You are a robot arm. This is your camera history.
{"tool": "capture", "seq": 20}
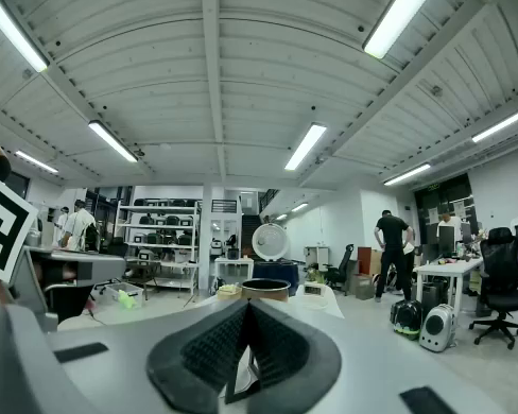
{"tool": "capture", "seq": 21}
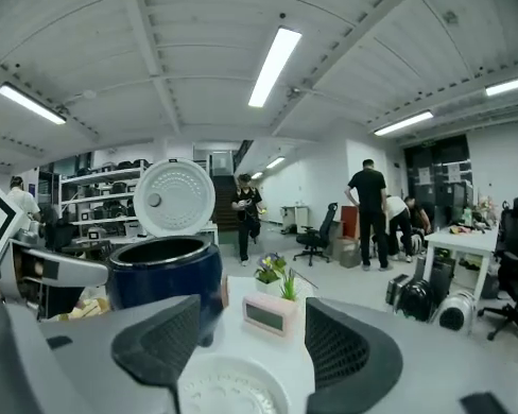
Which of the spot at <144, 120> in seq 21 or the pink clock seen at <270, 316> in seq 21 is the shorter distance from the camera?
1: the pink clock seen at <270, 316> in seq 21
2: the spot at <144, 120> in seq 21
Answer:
1
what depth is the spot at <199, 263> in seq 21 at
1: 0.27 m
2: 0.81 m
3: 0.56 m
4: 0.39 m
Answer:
1
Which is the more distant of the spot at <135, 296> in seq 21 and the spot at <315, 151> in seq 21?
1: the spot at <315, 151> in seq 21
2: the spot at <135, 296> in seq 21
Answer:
1
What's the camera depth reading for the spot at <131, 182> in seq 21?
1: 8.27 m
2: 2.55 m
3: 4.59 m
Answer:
2
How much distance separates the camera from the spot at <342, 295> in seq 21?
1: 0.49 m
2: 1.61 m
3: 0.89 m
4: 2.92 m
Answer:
2
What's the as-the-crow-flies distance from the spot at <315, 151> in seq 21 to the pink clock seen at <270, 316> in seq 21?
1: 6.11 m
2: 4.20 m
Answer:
2
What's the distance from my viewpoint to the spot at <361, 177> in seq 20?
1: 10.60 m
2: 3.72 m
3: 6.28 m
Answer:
2
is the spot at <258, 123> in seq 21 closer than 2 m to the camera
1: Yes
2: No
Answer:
2
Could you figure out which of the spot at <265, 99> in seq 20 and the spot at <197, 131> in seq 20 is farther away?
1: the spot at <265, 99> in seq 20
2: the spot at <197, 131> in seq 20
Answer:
2
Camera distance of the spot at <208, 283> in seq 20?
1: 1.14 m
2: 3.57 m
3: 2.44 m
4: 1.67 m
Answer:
2
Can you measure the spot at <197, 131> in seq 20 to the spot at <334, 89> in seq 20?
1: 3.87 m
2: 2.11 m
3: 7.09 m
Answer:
2
